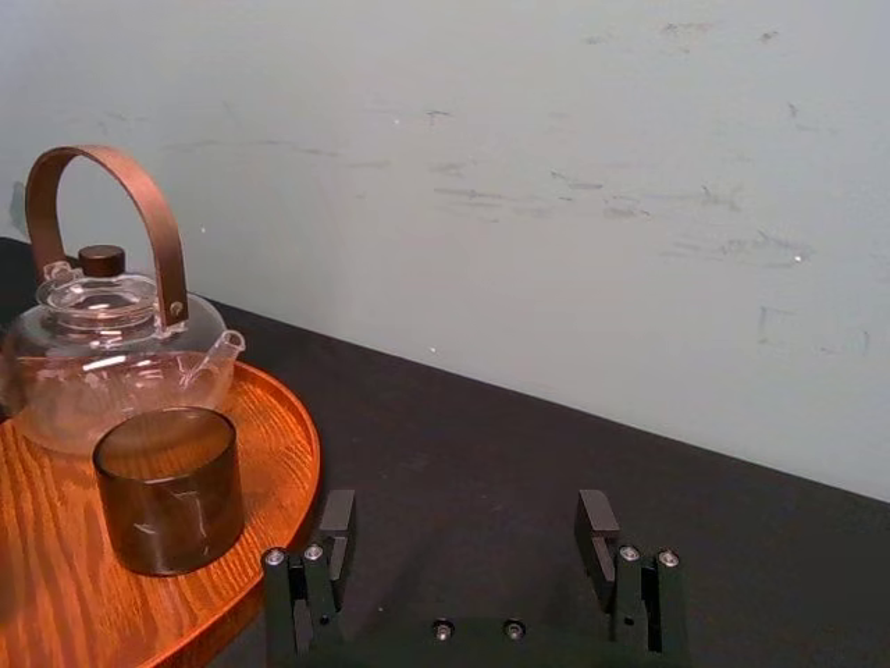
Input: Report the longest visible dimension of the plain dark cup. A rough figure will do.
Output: 0.09 m
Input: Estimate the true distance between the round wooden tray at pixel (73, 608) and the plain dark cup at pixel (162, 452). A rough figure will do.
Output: 0.08 m
